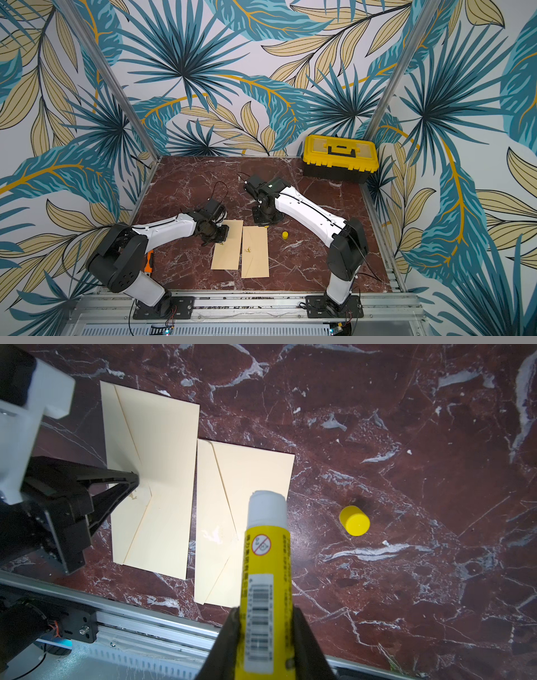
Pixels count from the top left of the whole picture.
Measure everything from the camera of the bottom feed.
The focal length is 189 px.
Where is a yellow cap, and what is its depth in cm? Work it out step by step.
Location: (354, 521)
Edges: (345, 528), (363, 513)
Size in the image = sqrt((363 - 345)**2 + (528 - 513)**2) = 23 px
True size ~ 2.5 cm
Depth = focal length * true size / size in the image = 189 * 2.5 / 23 = 20.5 cm
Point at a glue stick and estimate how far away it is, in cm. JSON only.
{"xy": [266, 559], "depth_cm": 8.5}
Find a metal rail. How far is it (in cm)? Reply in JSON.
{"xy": [145, 623], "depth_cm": 31.5}
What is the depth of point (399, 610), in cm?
26.2
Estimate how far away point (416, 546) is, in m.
0.231
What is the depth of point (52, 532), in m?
0.131
